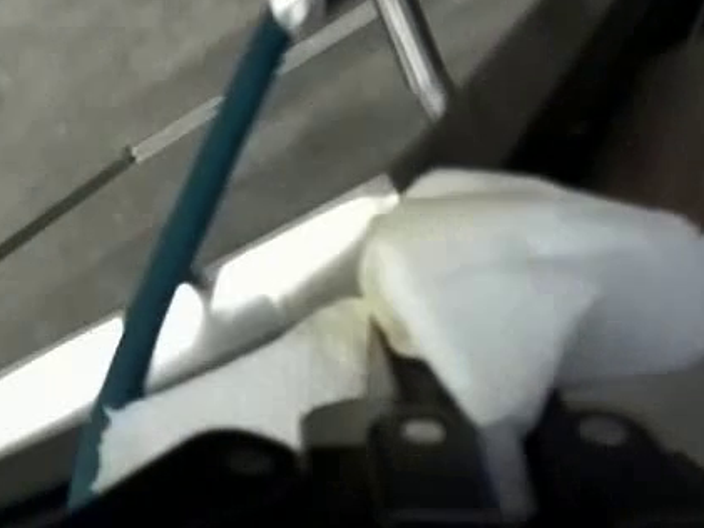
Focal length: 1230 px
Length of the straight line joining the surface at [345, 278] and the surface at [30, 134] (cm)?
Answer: 115.1 cm
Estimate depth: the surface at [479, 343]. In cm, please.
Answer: 15.3 cm
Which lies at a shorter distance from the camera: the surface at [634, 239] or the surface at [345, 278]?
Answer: the surface at [634, 239]
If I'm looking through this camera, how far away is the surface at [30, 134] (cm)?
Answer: 132.6 cm
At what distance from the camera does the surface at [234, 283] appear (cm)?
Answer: 24.8 cm
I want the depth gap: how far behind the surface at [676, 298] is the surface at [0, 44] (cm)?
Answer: 111.7 cm
